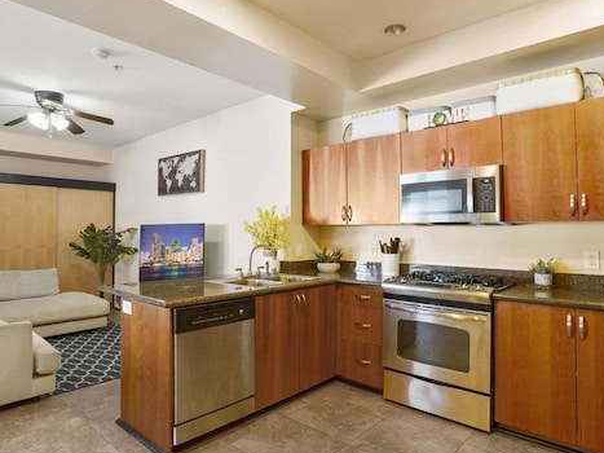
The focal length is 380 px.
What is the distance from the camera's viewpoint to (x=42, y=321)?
4161 mm

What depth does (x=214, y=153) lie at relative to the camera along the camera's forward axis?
4617 millimetres

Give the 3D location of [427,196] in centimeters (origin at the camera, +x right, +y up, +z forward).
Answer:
(97, 23, 310)

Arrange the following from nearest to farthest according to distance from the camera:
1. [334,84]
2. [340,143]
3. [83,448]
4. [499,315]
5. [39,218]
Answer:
[83,448], [499,315], [334,84], [340,143], [39,218]

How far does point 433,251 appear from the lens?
345 centimetres

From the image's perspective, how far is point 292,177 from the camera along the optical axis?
12.6 ft

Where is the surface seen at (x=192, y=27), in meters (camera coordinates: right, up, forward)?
(-0.66, 1.18, 2.27)

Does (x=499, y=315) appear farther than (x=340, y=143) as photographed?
No

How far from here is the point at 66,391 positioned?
9.66 feet

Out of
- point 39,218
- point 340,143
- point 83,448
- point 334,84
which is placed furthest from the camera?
point 39,218

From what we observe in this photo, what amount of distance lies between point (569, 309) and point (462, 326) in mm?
588

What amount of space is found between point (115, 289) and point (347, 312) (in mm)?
1840

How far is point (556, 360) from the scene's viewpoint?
2.35m

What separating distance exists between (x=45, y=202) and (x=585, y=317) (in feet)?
22.1

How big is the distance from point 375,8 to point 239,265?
2724 mm

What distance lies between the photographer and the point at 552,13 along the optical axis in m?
2.58

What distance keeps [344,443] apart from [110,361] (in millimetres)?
2554

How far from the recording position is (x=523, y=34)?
2672 millimetres

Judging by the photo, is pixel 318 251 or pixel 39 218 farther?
pixel 39 218

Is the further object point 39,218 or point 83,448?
point 39,218

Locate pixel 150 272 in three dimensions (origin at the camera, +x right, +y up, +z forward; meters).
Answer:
(-1.92, -0.58, 4.65)

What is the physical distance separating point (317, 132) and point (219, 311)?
251 cm

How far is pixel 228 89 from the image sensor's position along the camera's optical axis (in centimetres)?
391
